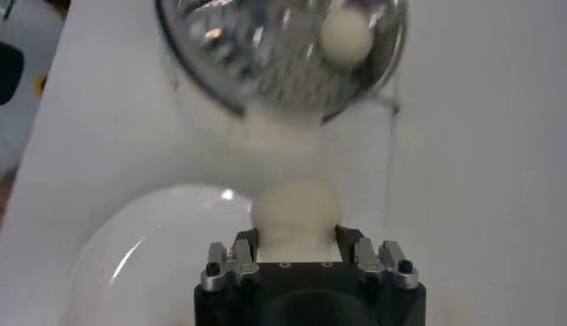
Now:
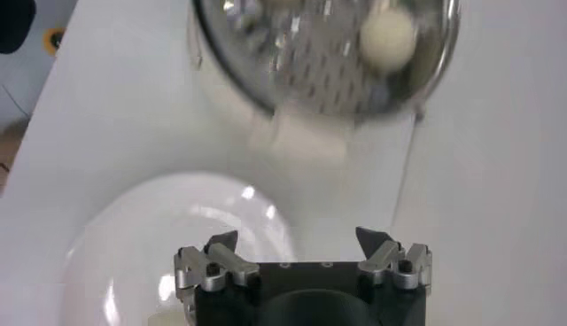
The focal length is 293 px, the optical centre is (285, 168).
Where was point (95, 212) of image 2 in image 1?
[91, 234]
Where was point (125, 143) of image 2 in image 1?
[114, 166]
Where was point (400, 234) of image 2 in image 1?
[393, 225]
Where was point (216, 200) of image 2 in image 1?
[207, 210]
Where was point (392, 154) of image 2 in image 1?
[375, 149]
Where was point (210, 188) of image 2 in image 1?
[200, 198]
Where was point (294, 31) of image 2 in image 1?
[257, 40]
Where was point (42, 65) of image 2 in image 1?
[34, 111]
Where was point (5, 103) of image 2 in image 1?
[1, 150]
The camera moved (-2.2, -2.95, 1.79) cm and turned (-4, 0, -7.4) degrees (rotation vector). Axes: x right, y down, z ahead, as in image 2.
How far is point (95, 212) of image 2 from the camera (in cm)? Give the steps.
Match in image 1: (91, 234)
Lens distortion: small
Without the rotation = (91, 234) rotated by (4, 0, 7.4) degrees = (87, 188)
Parallax in y = 188 - 212 = -24 px
Pixels from centre = 188 - 168 = 20 px
Depth = (focal length × move down - pixels from centre × move ahead) / parallax = (293 × (-2.95) - 20 × 1.79) / (-24) = (-864.35 - 35.8) / (-24) = -900.15 / (-24) = 37.5 cm
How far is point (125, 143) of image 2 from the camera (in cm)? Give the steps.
Match in image 1: (114, 166)
Lens distortion: small
Without the rotation = (114, 166) rotated by (4, 0, 7.4) degrees = (116, 123)
Parallax in y = 123 - 143 = -20 px
Pixels from centre = 123 - 168 = -45 px
Depth = (focal length × move down - pixels from centre × move ahead) / parallax = (293 × (-2.95) - (-45) × 1.79) / (-20) = (-864.35 - (-80.55)) / (-20) = -783.8 / (-20) = 39.2 cm
